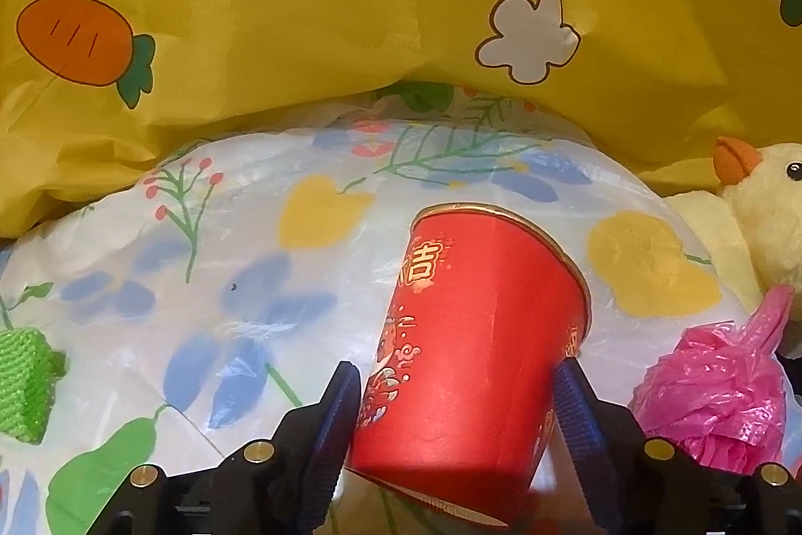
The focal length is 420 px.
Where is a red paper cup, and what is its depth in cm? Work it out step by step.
Pixel: (490, 305)
Opposite edges: (381, 334), (551, 383)
Span in pixels = sqrt((551 - 381)^2 + (383 - 334)^2) = 177 px
True span ≈ 5.0 cm
Distance from the camera = focal length * true span / span in pixels = 420 * 5.0 / 177 = 11.9 cm
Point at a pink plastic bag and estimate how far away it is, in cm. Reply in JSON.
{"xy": [711, 396], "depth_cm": 10.8}
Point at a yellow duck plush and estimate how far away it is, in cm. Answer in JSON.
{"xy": [782, 223], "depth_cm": 21.9}
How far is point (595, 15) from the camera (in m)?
0.22
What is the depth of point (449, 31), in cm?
20.7
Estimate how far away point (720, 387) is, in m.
0.11
